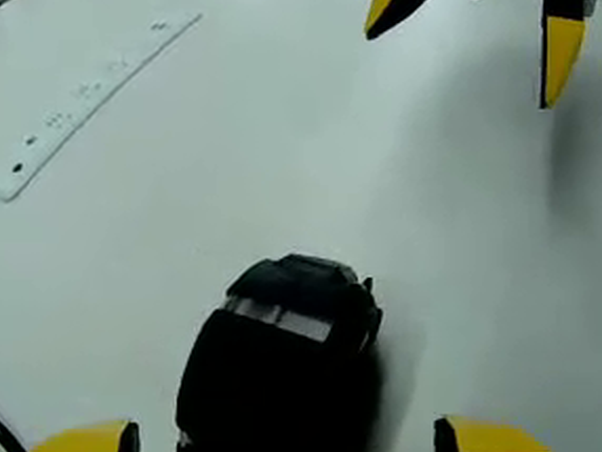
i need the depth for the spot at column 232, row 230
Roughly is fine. 25 centimetres
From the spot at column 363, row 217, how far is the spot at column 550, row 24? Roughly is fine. 15 centimetres
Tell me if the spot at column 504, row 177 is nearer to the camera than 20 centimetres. No
